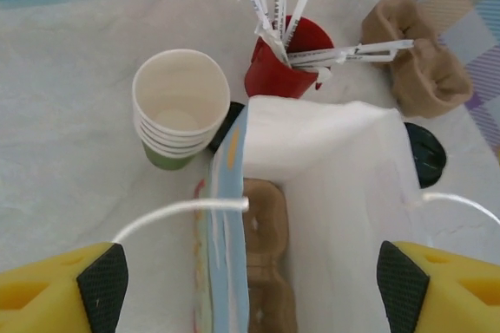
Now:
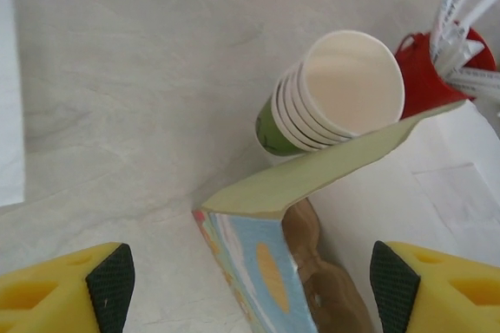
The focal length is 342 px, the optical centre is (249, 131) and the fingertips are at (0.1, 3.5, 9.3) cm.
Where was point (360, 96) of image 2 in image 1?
[204, 99]
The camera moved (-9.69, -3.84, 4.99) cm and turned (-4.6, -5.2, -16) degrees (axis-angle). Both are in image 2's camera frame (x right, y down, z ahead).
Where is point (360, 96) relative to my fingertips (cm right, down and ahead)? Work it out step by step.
Same point in image 1: (204, 99)
Lens distortion: small
Without the rotation = (204, 99) rotated by (4.6, 5.2, 16) degrees = (249, 65)
Parallax in x = 249 - 360 = -111 px
Pixels from centre = 249 - 249 = 0 px
Depth = (focal length * move right - pixels from centre * move ahead) / parallax = (342 * (-9.69) - 0 * 4.99) / (-111) = (-3313.98 - 0) / (-111) = -3313.98 / (-111) = 29.9 cm
Right of the camera = (x - centre x) * depth / focal length = (360 - 249) * 29.9 / 342 = 9.7 cm
Down from the camera = (y - centre y) * depth / focal length = (96 - 131) * 29.9 / 342 = -3.1 cm
From the fingertips = (right, down, depth) - fingertips = (9.7, -3.1, 29.9) - (0.1, 3.5, 9.3) = (9.6, -6.6, 20.6) cm
Between the fingers? no
